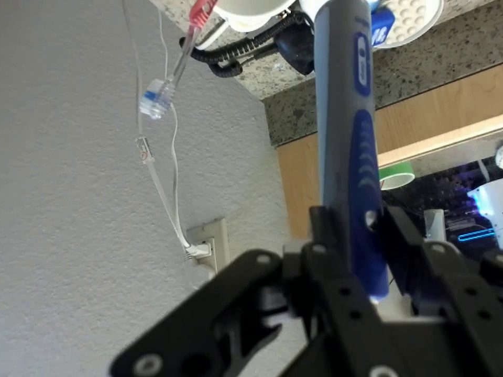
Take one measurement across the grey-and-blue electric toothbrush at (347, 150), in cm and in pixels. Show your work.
Real size ≈ 2.4 cm
Edge pixels: (319, 152), (376, 148)
Size in pixels = √((376 - 319)² + (152 - 148)²) = 57 px
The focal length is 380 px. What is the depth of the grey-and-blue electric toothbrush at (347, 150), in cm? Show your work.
Depth = focal length × real size / size in pixels = 380 × 2.4 / 57 = 16.0 cm
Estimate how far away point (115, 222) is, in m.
0.638
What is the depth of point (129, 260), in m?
0.602
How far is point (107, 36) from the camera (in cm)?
78.4
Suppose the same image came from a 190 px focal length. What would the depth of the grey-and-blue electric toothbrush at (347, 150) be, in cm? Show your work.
Depth = focal length × real size / size in pixels = 190 × 2.4 / 57 = 8.0 cm
